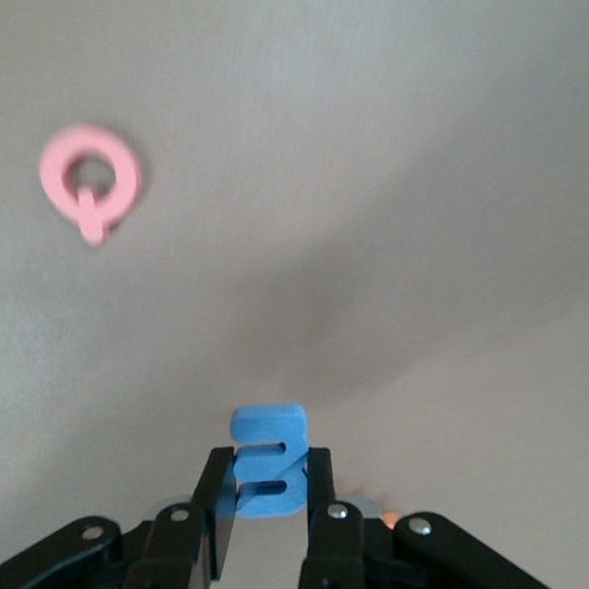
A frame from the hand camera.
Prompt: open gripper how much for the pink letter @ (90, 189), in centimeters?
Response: 3.4 cm

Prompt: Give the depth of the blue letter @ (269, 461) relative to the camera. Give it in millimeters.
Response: 149 mm

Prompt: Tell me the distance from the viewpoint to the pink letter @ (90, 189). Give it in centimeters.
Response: 17.0 cm

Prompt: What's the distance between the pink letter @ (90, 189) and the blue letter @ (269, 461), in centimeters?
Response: 11.2 cm

